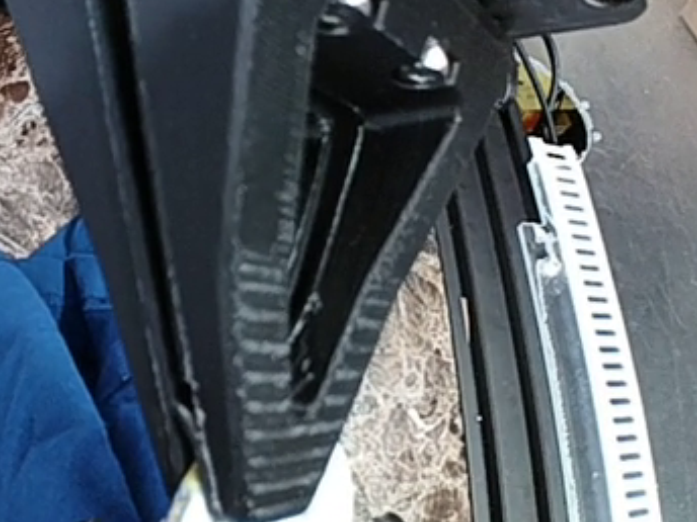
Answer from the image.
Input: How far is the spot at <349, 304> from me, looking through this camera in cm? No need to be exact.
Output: 9 cm, roughly.
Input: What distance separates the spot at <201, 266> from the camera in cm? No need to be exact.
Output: About 7 cm.
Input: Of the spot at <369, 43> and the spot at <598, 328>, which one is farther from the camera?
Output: The spot at <598, 328> sits farther back.
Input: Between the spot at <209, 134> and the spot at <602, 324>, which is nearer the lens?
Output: Should be the spot at <209, 134>.
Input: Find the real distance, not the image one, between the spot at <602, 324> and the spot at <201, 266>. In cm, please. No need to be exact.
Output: Roughly 38 cm.
